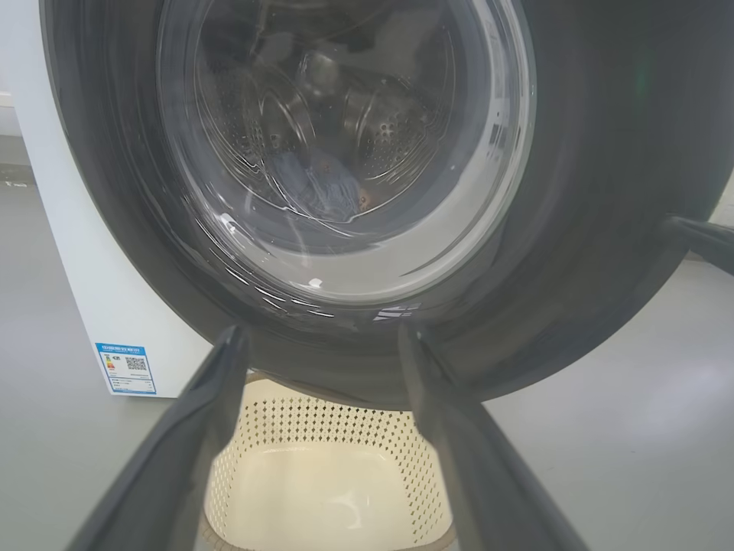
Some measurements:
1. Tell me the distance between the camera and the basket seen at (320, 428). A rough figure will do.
532 mm
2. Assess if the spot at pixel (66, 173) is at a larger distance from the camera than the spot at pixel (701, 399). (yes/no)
no
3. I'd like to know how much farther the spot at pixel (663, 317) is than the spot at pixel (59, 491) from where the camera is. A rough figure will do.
591 mm
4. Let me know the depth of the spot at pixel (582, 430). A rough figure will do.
653 mm
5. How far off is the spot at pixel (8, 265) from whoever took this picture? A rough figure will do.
703 mm
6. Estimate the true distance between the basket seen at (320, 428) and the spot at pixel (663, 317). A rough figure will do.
974 mm
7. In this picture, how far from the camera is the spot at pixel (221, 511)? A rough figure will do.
409 mm
